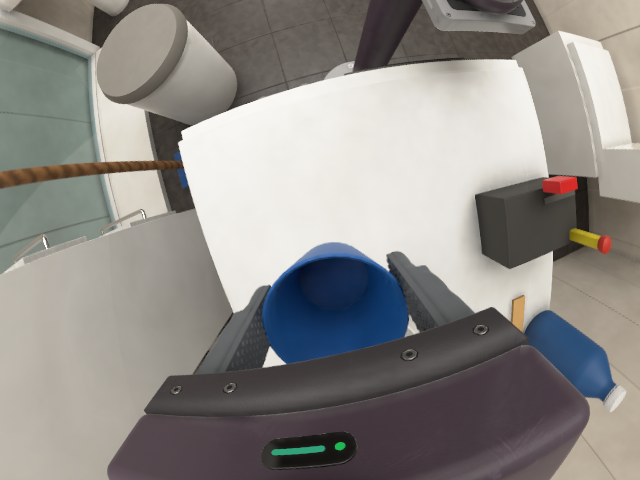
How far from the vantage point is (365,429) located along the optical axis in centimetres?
4.2

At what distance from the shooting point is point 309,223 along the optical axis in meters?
0.380

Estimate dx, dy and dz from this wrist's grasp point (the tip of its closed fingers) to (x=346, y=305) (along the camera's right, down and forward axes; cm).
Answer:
(1.4, 2.4, 3.7)

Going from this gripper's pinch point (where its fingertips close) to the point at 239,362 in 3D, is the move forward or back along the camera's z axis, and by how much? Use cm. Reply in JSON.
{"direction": "back", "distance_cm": 7.8}

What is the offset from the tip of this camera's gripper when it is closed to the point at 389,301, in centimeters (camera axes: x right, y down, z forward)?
(3.7, 0.9, -1.5)

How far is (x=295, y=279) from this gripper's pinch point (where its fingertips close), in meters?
0.035

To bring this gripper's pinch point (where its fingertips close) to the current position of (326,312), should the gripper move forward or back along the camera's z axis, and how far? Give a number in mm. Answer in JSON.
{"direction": "forward", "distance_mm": 34}

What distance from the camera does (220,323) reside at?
112.8cm

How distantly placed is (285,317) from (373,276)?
72mm

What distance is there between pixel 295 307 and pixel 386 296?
0.068m

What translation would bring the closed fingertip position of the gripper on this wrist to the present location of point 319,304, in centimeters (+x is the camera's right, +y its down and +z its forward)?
(-0.8, 2.3, 3.7)

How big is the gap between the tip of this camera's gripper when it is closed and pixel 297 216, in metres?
0.210

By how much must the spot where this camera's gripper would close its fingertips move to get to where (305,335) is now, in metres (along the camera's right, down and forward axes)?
(-0.018, 0.036, -0.001)

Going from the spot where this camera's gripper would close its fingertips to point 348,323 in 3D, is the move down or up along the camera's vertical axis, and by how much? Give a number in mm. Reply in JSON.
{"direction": "down", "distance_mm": 34}

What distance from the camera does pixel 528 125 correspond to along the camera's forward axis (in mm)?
332

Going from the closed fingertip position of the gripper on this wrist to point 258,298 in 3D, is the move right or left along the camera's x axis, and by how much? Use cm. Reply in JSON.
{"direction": "left", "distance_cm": 4.7}

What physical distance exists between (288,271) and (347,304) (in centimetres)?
9.9

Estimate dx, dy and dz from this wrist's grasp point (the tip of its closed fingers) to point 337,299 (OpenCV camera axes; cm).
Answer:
(0.7, 1.8, 3.6)

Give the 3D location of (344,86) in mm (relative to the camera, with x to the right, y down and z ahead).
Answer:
(34, -216, 335)

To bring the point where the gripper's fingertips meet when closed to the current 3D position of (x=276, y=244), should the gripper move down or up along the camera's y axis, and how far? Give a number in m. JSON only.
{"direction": "up", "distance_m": 0.025}
